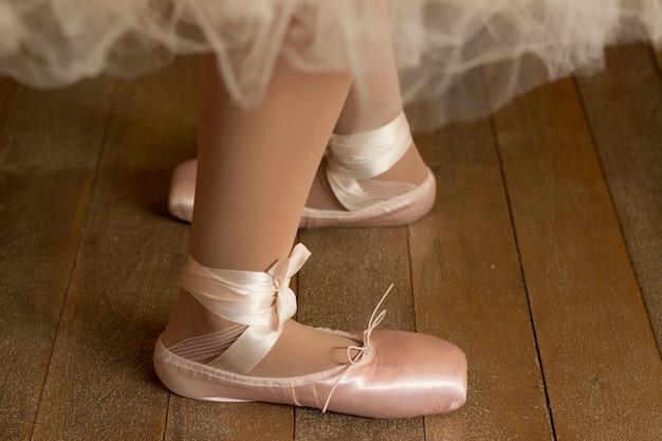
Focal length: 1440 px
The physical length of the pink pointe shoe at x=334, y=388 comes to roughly 235 mm.
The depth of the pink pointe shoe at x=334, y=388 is 1088 mm.
